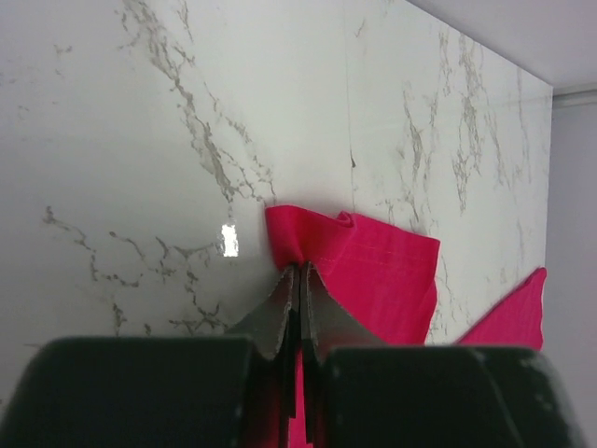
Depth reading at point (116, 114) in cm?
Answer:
10.0cm
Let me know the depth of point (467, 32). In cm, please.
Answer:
28.1cm
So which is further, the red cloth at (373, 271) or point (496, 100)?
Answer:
Point (496, 100)
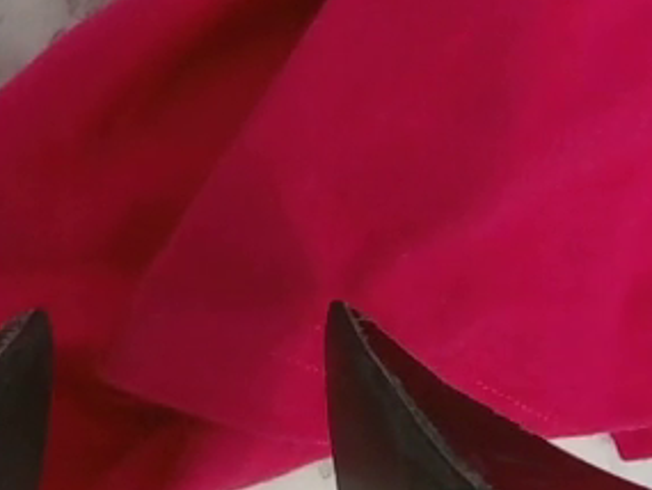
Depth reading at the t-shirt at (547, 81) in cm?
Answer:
16.5cm
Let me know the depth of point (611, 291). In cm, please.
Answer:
18.8cm
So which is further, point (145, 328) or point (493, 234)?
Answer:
Point (493, 234)
